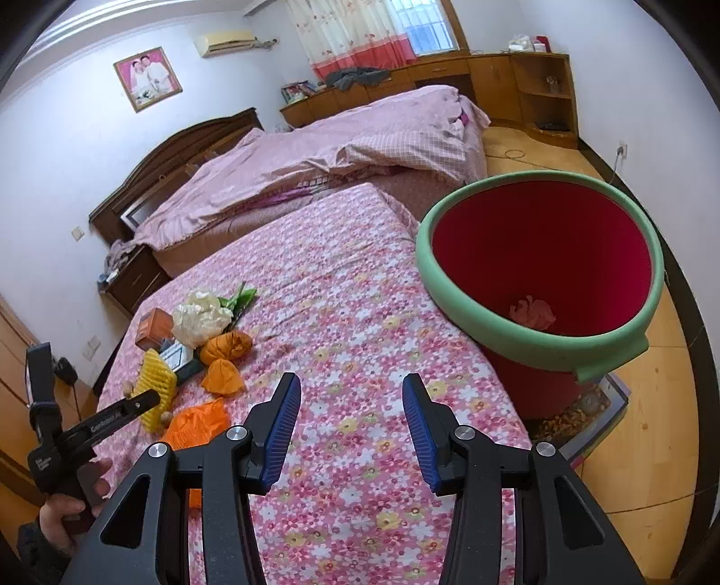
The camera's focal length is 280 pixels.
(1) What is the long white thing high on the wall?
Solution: It looks like a wall-mounted air conditioner.
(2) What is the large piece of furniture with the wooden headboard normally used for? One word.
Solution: Sleeping
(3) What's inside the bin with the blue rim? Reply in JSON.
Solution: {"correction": "the bin's rim is green, not blue", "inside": "a crumpled pink scrap"}
(4) distance the pink scrap at (531, 313) and the red bin at (539, 265)
Use centimeters.
Solution: 8.1
(5) Depth to pixel (446, 101), please. Use centimeters.
Solution: 108.4
(6) Pixel (375, 150) further away than the pink scrap at (531, 313)?
Solution: yes
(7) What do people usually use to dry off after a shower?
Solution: A towel
